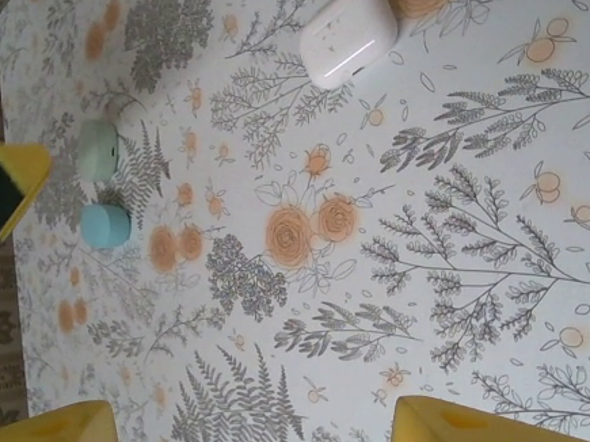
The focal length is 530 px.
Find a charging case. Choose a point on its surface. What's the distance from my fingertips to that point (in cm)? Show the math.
Where the fingertips would meet: pixel (254, 422), depth ≈ 9.3 cm
Charging case: pixel (350, 34), depth ≈ 28.9 cm
Ahead = object depth - fingertip depth = 28.9 - 9.3 = 19.6 cm
Right of the fingertips ≈ 5.5 cm
Down from the fingertips ≈ -13.7 cm
Distance = √(ahead² + right² + down²) = √(19.6² + 5.5² + (-13.7)²) = 24.5 cm
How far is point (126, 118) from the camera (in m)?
0.50
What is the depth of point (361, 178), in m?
0.31
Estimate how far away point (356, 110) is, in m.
0.31
